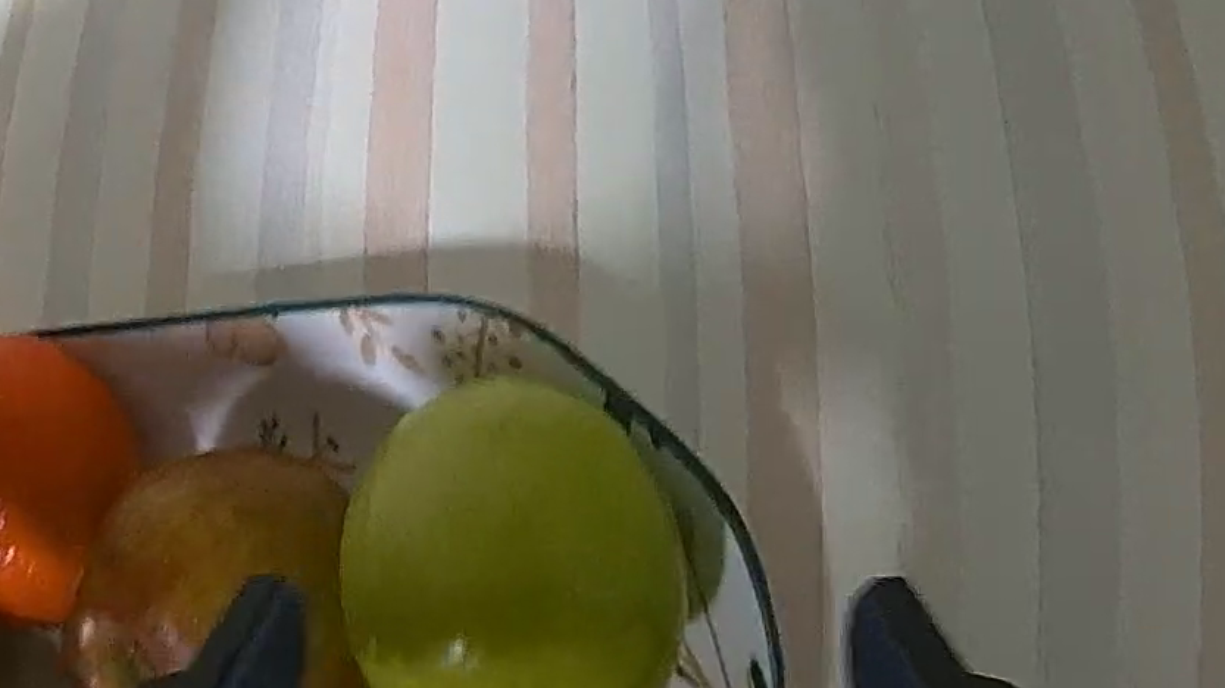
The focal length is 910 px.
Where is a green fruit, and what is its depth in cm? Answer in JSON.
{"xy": [509, 537], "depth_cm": 11.9}
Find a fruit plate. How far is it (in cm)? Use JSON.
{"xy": [297, 378], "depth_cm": 17.8}
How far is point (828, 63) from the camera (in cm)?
18.1
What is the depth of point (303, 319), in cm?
17.0
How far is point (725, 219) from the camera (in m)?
0.182
